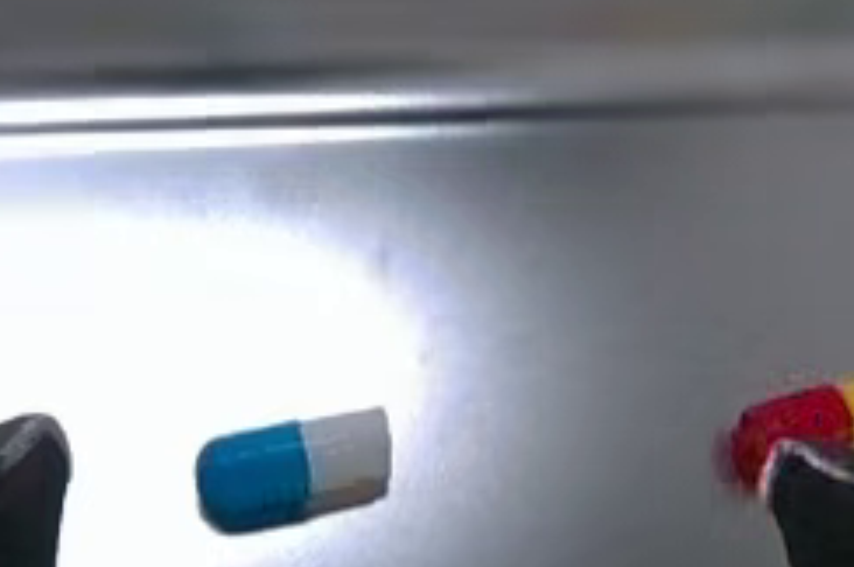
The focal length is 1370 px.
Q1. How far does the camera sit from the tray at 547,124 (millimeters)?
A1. The tray at 547,124 is at a depth of 159 mm.

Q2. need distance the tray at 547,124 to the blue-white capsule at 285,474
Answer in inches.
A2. Straight-line distance, the tray at 547,124 to the blue-white capsule at 285,474: 2.1 in.

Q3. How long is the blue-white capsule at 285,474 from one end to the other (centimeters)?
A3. The length of the blue-white capsule at 285,474 is about 2.0 cm.

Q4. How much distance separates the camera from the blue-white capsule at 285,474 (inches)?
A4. The blue-white capsule at 285,474 is at a depth of 5.5 in.

